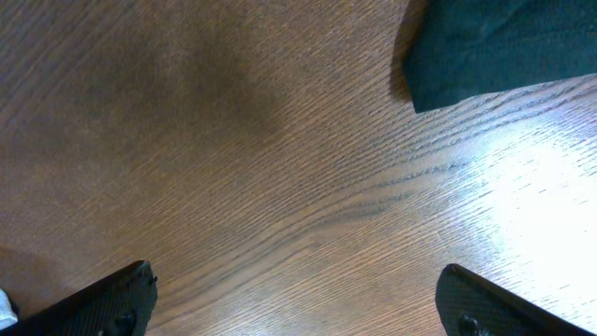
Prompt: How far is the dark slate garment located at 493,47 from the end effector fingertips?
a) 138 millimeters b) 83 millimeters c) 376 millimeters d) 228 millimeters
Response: a

